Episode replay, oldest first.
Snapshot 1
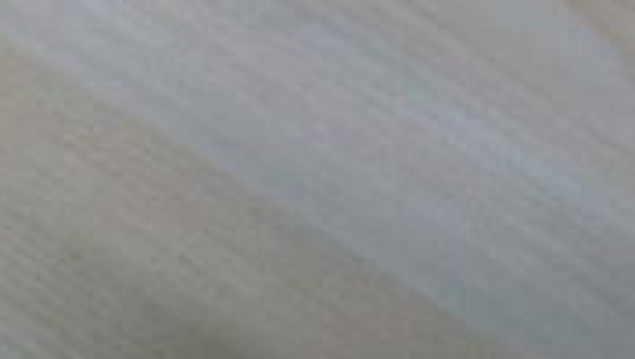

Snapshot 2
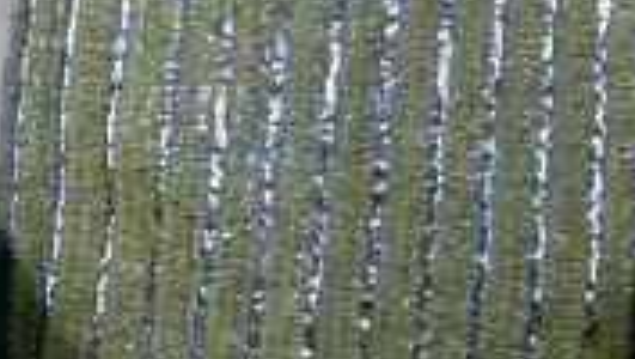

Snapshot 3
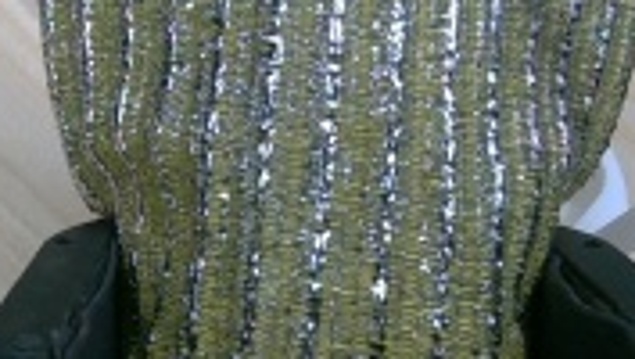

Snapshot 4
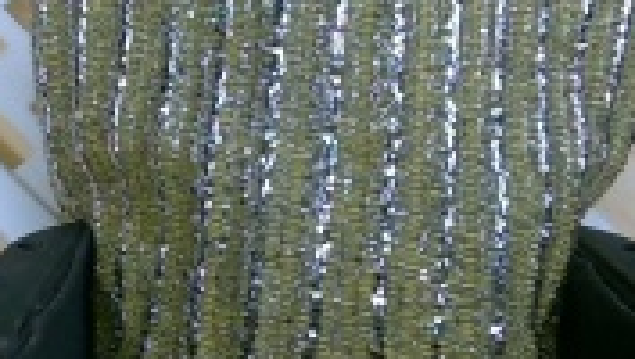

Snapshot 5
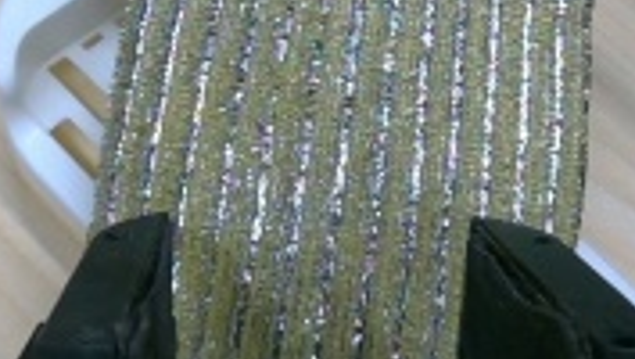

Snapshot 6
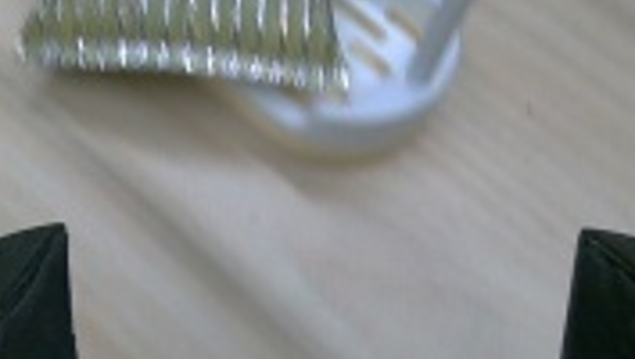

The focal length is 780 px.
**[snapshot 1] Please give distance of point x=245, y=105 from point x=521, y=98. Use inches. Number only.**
2

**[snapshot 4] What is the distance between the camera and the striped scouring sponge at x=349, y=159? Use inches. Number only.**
3

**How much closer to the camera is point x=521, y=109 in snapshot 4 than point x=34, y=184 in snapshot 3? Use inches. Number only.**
4

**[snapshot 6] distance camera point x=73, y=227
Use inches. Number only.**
9

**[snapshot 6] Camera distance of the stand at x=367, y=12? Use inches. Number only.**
10

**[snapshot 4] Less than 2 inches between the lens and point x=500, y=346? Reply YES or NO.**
NO

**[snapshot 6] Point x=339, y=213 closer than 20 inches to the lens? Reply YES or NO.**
YES

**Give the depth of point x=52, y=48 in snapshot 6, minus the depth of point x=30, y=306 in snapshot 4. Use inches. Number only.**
6

